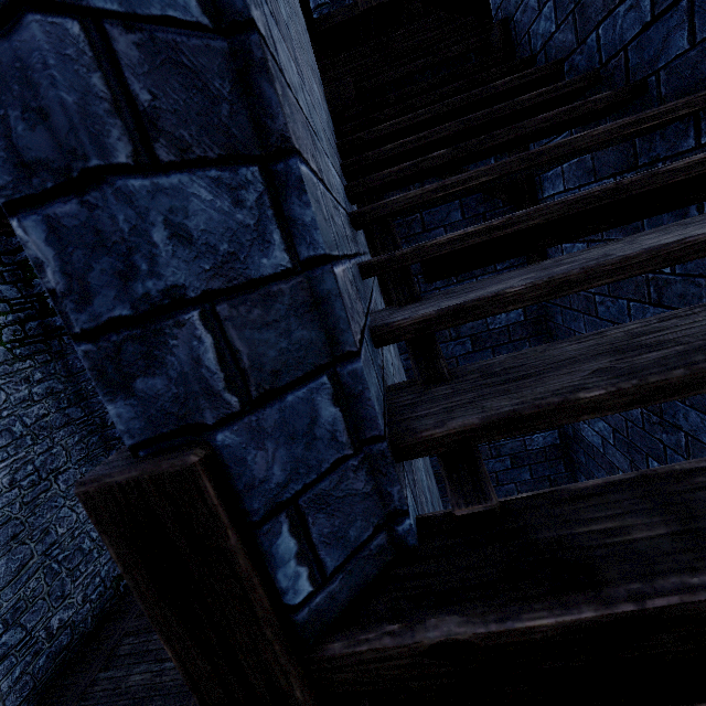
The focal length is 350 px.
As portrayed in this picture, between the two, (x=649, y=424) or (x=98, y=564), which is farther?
(x=98, y=564)

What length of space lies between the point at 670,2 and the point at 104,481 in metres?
2.52

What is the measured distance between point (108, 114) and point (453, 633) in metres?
0.95

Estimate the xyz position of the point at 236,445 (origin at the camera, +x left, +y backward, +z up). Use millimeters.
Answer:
(187, -566, -148)

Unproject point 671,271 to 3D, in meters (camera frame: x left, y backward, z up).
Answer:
(-1.65, -1.83, 0.42)

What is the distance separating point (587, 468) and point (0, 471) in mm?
11229

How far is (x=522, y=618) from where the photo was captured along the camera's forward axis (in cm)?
60

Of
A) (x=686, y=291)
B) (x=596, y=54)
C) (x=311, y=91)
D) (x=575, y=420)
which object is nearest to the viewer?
(x=575, y=420)

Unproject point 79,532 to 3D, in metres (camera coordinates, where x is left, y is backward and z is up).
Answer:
(7.12, -9.20, -4.67)

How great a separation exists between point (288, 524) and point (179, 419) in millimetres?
263

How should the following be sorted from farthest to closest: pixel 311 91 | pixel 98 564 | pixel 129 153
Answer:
1. pixel 98 564
2. pixel 311 91
3. pixel 129 153

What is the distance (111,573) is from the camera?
9.73 metres

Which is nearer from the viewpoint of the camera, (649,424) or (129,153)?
(129,153)

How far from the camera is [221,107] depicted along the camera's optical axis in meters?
0.55

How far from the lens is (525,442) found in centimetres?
394

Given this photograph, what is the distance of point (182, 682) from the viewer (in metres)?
6.91

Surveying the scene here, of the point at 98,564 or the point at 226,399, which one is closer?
the point at 226,399

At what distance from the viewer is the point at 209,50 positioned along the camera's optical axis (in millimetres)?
537

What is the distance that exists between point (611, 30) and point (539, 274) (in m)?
1.74

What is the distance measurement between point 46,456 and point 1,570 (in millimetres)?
2497

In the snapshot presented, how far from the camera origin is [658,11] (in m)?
1.51

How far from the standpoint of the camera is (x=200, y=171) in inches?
20.9

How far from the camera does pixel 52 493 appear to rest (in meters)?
8.81
